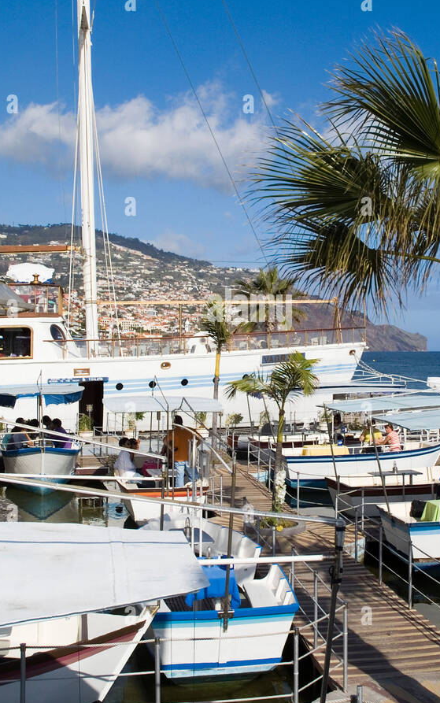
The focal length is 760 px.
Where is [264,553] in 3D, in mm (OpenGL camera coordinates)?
(879, -3951, -14910)

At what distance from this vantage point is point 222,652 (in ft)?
34.0

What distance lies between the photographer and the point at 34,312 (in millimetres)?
31696

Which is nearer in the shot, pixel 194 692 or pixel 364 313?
pixel 364 313

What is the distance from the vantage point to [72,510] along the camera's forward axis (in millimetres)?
23914

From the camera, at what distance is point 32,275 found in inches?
1447

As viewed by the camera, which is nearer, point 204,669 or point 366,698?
point 366,698

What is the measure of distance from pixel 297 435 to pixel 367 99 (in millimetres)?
23925

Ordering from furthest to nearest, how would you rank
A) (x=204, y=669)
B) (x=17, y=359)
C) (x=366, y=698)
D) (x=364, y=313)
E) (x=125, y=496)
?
(x=17, y=359)
(x=204, y=669)
(x=366, y=698)
(x=364, y=313)
(x=125, y=496)

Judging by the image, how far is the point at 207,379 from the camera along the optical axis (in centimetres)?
3371

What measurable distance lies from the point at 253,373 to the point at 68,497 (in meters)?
11.4

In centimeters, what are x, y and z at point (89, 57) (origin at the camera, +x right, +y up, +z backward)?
(-532, 1197, -3126)

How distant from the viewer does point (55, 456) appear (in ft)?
75.6

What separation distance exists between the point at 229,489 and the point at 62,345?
13.5m

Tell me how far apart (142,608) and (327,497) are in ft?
46.9

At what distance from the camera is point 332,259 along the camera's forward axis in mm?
7123

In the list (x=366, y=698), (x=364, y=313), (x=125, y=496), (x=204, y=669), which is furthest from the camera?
(x=204, y=669)

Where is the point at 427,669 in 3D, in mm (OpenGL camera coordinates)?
(2640, -4056, -9668)

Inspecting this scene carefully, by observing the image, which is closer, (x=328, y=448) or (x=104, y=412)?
(x=328, y=448)

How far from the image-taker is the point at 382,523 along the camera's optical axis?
54.1 ft

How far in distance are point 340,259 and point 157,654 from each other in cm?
487

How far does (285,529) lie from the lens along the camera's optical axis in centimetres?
1684

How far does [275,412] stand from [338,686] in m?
26.3
